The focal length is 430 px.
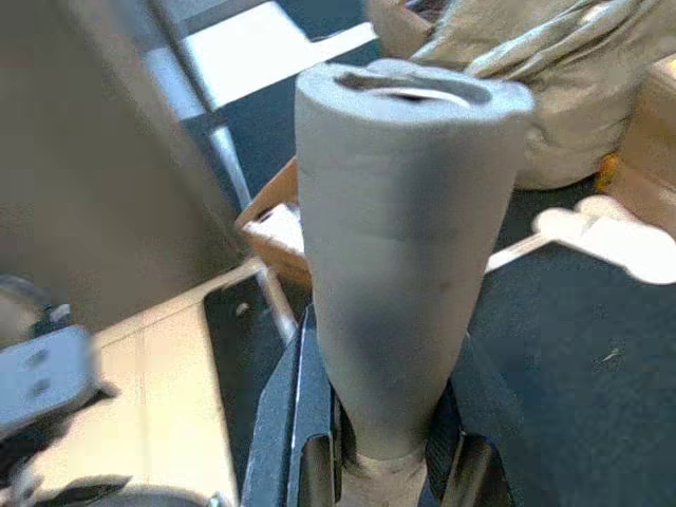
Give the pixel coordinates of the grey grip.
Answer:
(407, 264)

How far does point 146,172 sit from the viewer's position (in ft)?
2.978

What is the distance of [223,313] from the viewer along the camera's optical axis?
3.566 feet

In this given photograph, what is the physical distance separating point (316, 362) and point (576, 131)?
1.009m

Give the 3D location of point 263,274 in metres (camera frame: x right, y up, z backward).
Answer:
(-0.194, -0.064, -1.132)

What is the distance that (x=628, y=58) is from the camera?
830 mm

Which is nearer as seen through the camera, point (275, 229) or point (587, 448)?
point (587, 448)

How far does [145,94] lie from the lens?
82.2 centimetres

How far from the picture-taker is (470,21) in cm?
86.4

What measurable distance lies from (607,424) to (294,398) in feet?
2.803

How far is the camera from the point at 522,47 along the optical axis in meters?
0.830

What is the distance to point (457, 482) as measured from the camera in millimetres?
71

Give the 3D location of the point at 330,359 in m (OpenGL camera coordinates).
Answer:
(-0.001, -0.017, -0.067)

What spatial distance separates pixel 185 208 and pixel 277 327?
349 millimetres

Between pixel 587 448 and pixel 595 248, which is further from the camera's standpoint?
pixel 595 248

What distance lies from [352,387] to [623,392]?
0.879 metres

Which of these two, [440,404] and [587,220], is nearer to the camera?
[440,404]

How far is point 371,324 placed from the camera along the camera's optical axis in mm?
59
